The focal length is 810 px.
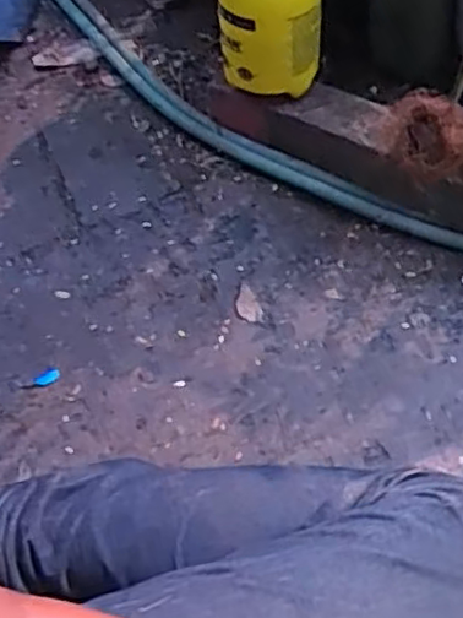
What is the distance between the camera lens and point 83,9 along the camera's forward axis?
4.937ft

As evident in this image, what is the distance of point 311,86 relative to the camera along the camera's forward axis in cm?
109.1

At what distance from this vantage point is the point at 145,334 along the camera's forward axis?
1058mm

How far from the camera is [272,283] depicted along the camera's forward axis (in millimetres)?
1075

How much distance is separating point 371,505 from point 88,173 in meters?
0.794

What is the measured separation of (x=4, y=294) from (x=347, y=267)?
1.547ft

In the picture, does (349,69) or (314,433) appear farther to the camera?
(349,69)

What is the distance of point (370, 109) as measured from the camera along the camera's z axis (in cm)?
109.5

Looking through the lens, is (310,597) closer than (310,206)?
Yes

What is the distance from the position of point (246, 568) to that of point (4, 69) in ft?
3.673

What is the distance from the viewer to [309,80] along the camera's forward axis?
1076mm

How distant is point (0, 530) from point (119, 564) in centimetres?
11.1

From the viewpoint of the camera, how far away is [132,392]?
100.0 centimetres

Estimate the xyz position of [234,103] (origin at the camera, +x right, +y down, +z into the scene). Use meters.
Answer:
(0.005, -0.301, 1.176)

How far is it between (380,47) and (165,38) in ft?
1.271

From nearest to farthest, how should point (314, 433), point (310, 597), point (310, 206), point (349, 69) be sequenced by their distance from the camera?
point (310, 597) < point (314, 433) < point (310, 206) < point (349, 69)

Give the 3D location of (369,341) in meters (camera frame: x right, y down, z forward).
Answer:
(0.173, 0.040, 1.014)

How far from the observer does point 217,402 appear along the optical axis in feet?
3.210

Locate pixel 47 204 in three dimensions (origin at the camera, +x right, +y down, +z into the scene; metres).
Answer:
(-0.276, -0.157, 1.209)

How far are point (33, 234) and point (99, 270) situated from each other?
0.408 ft

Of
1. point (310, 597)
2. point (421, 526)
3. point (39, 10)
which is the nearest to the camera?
point (310, 597)

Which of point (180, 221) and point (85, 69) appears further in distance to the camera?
point (85, 69)

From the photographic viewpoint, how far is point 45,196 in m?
1.216
